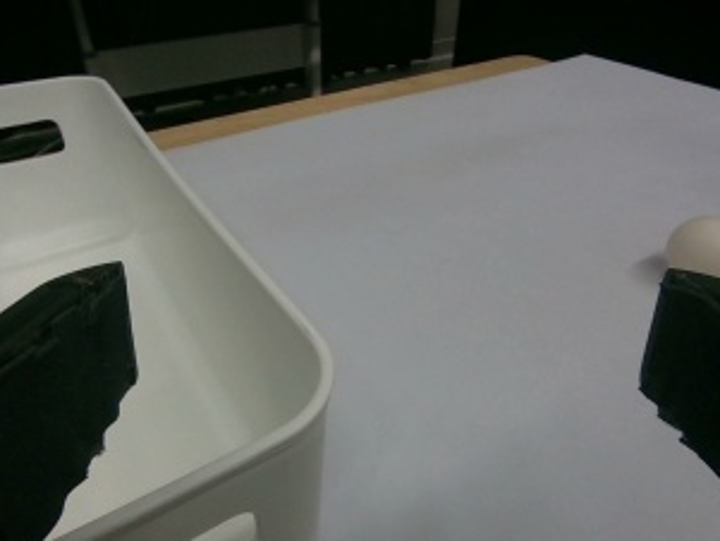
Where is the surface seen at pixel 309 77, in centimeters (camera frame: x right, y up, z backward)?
(-19.1, 73.2, -196.0)

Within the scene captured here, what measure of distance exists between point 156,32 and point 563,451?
175.9 centimetres

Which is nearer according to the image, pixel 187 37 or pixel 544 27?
pixel 544 27

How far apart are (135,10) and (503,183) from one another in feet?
5.106

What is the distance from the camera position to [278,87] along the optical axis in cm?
223.3

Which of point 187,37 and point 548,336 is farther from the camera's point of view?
point 187,37

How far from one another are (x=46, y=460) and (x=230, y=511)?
5.0cm

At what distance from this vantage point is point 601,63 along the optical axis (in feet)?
2.204

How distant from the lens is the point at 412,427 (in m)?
0.221

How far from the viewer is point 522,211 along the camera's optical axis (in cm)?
36.5

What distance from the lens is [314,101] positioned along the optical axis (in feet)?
1.915

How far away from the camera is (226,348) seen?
207mm

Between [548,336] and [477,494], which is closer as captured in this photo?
[477,494]

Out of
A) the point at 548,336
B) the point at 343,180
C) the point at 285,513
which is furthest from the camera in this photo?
the point at 343,180

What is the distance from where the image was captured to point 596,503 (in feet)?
0.646

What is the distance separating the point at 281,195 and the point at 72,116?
0.461 feet

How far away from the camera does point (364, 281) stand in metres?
0.298

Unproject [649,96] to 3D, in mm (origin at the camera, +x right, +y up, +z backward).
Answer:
(312, 187, -568)

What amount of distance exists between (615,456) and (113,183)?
305mm

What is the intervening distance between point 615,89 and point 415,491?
549 millimetres

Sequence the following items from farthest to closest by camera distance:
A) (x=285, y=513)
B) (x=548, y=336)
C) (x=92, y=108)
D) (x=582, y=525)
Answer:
(x=92, y=108) > (x=548, y=336) > (x=582, y=525) > (x=285, y=513)

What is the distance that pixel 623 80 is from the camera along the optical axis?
2.009 feet

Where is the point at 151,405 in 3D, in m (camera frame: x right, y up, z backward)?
(-0.091, -0.059, -0.224)
